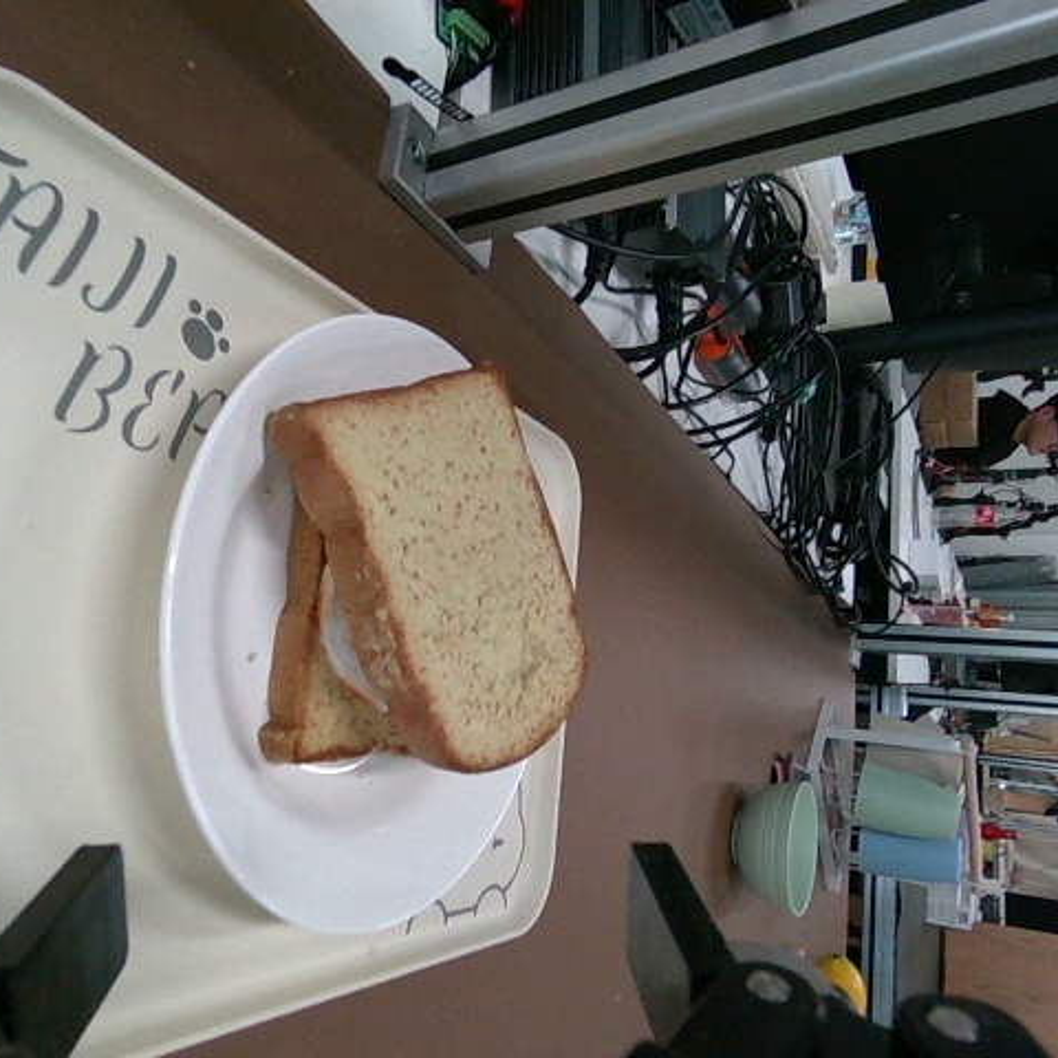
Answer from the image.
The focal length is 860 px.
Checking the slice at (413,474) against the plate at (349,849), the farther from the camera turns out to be the plate.
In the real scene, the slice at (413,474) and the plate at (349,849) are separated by 15 centimeters, point to point.
